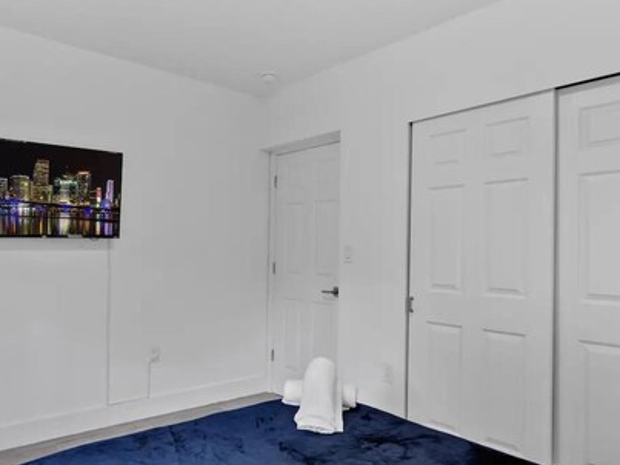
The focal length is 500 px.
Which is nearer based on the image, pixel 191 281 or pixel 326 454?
pixel 326 454

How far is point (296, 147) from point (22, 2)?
7.43 ft

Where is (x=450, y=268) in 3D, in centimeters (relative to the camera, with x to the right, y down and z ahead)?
(82, 22, 313)

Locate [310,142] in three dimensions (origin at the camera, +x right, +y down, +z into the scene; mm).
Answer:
(-18, -725, 4098)

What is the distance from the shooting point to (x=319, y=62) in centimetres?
368

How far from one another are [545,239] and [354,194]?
127 centimetres

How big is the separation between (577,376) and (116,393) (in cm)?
281

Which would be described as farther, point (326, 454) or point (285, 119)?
point (285, 119)

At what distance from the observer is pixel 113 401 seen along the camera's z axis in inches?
132

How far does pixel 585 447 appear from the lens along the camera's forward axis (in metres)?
2.64

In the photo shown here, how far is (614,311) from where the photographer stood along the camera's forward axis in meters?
2.57

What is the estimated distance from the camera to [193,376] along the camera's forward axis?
151 inches

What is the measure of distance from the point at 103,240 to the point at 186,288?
78 cm

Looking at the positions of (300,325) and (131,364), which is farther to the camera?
(300,325)

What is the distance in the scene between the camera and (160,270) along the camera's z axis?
367cm

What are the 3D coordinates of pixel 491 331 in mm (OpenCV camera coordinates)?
(995, 559, 2946)

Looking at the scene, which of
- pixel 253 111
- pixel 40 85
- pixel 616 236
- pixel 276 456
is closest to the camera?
pixel 276 456

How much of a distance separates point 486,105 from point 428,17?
621 mm

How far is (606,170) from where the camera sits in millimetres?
2619

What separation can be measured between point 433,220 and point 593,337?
1037 millimetres

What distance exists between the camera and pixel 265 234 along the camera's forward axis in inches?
174

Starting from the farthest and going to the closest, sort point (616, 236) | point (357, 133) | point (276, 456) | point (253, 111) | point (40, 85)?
point (253, 111)
point (357, 133)
point (40, 85)
point (616, 236)
point (276, 456)

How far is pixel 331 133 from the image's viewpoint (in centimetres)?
382
